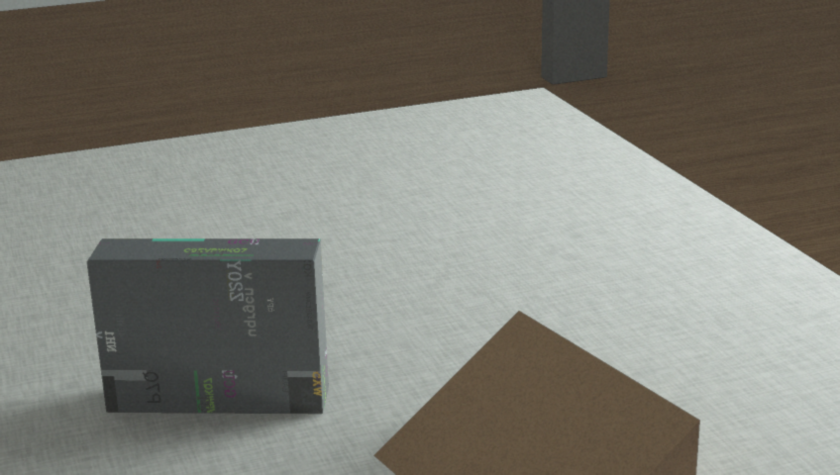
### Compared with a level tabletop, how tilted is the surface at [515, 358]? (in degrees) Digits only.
31

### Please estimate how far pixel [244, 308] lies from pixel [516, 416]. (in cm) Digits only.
16.2

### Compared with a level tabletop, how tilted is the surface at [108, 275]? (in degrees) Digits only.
90

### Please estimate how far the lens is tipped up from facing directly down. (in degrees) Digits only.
66

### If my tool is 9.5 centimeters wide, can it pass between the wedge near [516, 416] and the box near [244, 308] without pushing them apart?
No.

